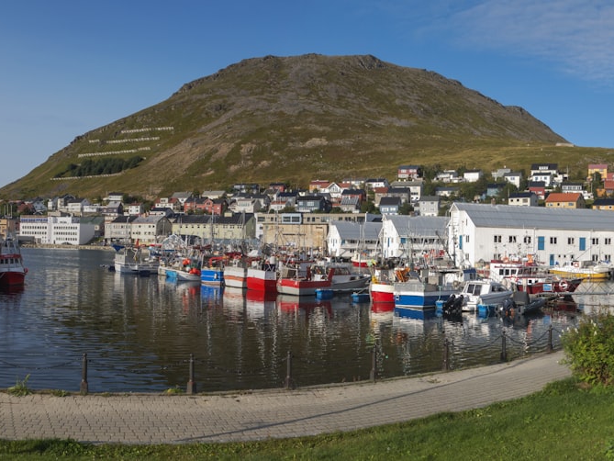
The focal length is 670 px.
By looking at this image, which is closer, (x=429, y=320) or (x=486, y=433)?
(x=486, y=433)

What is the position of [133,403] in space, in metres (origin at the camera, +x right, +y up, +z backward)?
(-4.32, -4.31, -16.53)

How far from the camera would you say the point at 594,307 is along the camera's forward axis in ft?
180

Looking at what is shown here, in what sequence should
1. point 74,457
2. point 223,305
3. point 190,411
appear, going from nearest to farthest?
point 74,457 → point 190,411 → point 223,305

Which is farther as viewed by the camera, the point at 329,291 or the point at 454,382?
the point at 329,291

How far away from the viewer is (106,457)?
1188cm

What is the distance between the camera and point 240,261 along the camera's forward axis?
7832 cm

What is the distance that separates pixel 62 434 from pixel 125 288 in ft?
198

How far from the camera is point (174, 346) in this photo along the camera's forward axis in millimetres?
35074

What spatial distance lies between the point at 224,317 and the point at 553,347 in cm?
2385

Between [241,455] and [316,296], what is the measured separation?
51613 millimetres

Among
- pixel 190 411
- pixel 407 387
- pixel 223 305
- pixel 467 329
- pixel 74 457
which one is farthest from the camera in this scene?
pixel 223 305

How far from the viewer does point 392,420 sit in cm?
1532

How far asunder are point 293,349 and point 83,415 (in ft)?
64.7

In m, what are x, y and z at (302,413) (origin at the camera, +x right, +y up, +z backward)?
(-0.11, -4.35, -15.88)

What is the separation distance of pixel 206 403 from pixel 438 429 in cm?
626

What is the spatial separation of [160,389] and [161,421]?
32.5 feet

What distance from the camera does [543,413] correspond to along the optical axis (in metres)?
13.5

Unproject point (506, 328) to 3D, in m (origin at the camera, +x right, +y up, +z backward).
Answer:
(13.09, -6.44, -44.31)

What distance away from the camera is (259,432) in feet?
46.5

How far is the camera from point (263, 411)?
52.5 ft

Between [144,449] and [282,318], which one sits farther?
[282,318]

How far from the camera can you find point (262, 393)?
1818 cm
